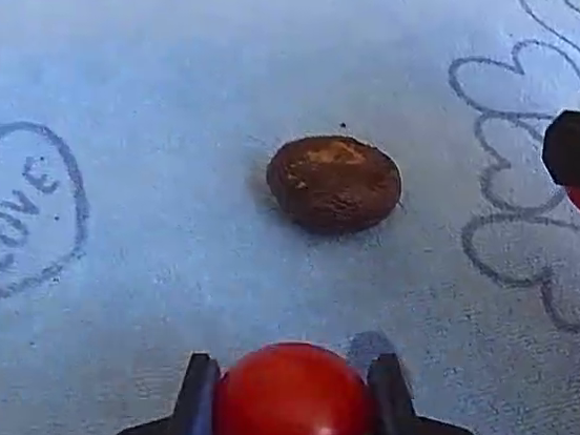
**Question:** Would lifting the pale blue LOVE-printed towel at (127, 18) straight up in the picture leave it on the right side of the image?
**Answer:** no

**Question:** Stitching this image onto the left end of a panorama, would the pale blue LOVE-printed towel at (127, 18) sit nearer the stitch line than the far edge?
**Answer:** no

